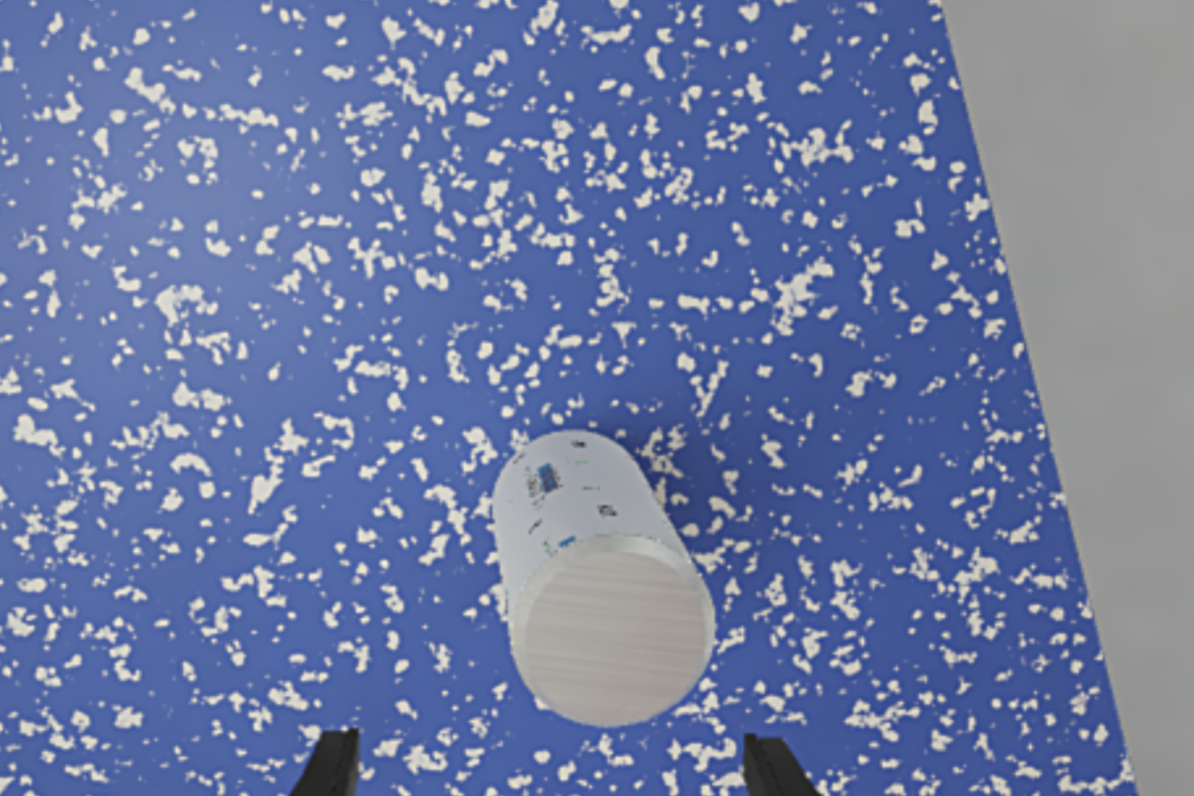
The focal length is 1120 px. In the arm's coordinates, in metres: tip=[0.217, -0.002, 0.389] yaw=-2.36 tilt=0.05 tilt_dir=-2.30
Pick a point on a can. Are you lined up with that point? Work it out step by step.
Can: at (598, 582)
Where the gripper would land: (474, 335)
Gap right in the picture ≈ 0.035 m
Gap up in the picture ≈ -0.053 m
Picture right, in the arm's axes = (cos(yaw), sin(yaw)) = (cos(-2.36), sin(-2.36)) = (-0.710, -0.704)
Picture up, in the arm's axes = (-sin(yaw), cos(yaw)) = (0.704, -0.710)
Move = gap right · picture right + gap up · picture up = 0.035 · (-0.710, -0.704) + (-0.053) · (0.704, -0.710) = (-0.062, 0.013) m
New position = tip + move = (0.217, -0.002) + (-0.062, 0.013) = (0.155, 0.011) m
Length of the move = √((-0.062)² + 0.013²) = 0.063 m
Lined up (within 0.02 m)? 0.063 ≥ 0.02, so no
